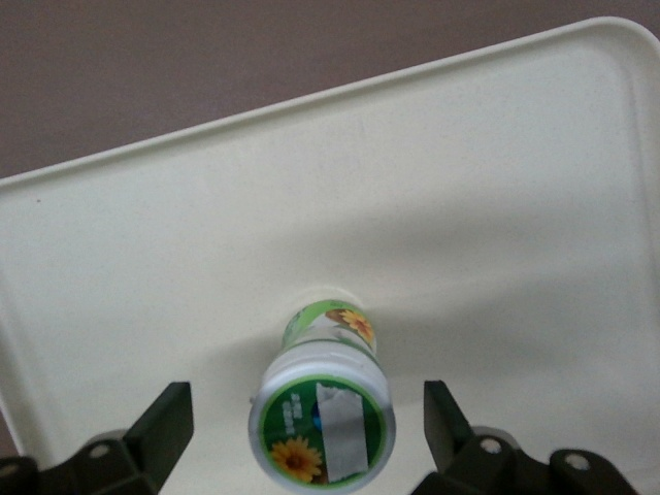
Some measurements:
Question: Compute the depth of the cream tray at [464, 206] in camera coordinates.
Answer: 8 inches.

Question: From where the camera stands, is the green gum at [325, 413] or pixel [364, 135] closer?
Answer: The green gum at [325, 413].

Question: Say the depth of pixel [485, 197].
Answer: 8 inches.

